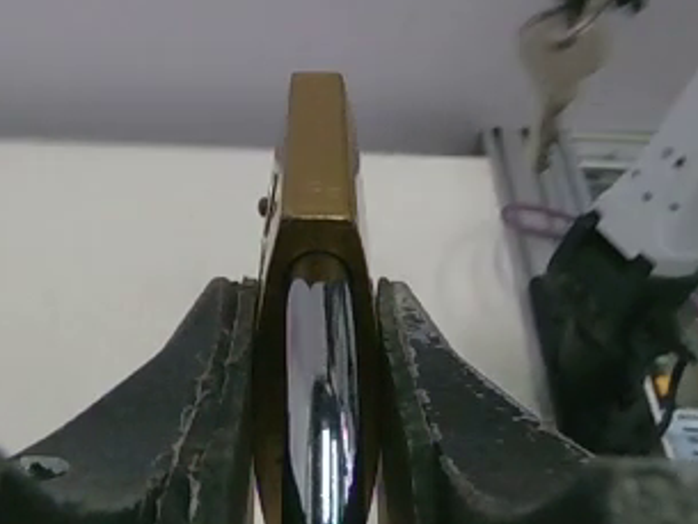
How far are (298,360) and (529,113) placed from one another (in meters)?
0.824

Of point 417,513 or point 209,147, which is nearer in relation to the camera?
point 417,513

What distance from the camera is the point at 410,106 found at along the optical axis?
0.879m

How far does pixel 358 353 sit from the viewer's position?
0.348ft

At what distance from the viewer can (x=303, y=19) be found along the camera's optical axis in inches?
31.74

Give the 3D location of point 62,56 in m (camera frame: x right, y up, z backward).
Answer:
(-0.271, 0.195, -0.827)

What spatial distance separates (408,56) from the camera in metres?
0.838

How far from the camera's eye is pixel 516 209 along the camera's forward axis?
0.810m

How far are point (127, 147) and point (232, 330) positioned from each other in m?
0.763

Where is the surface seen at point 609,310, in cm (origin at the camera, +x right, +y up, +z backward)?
(16.5, -3.0, -57.7)

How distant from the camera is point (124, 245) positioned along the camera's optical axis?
0.752m

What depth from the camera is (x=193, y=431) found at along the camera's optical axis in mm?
84

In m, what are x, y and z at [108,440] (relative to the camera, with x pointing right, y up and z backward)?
(-0.022, -0.016, -0.081)

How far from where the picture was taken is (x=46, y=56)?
2.713 ft

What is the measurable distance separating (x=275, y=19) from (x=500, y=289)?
315 mm

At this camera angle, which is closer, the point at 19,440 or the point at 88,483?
the point at 88,483

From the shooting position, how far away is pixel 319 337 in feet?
0.341

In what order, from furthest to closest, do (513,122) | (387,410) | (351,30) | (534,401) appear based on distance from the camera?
(513,122) > (351,30) > (534,401) > (387,410)

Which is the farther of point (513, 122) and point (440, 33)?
point (513, 122)

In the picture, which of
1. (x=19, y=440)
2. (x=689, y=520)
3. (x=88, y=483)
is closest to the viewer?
(x=689, y=520)

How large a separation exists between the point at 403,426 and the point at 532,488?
0.022 m

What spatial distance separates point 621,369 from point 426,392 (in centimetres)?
55.9

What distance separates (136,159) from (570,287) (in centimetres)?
43.1
